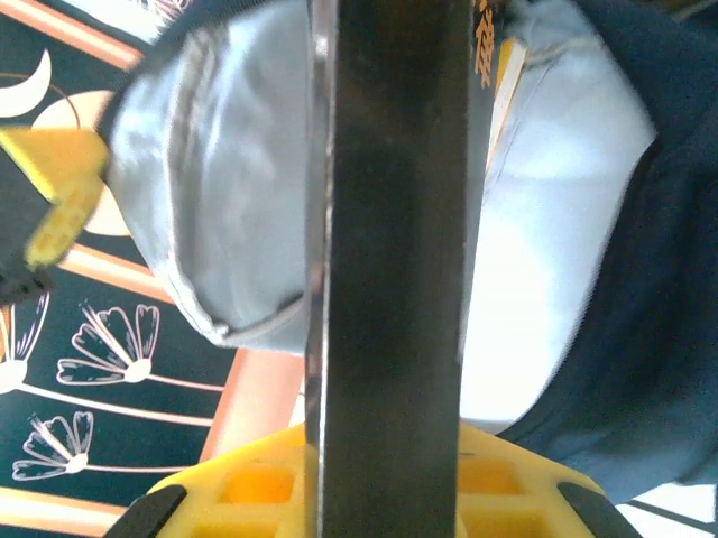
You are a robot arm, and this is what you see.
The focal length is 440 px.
Seen from the camera, of the point at column 66, row 470 and the point at column 80, row 195 the further one is the point at column 66, row 470.
From the viewpoint of this photo, the point at column 130, row 360 is 67cm away.
Of the point at column 334, row 491 and the point at column 239, row 61, the camera is farther from the point at column 239, row 61.
The range from the camera to the point at column 79, row 472 is 62cm.
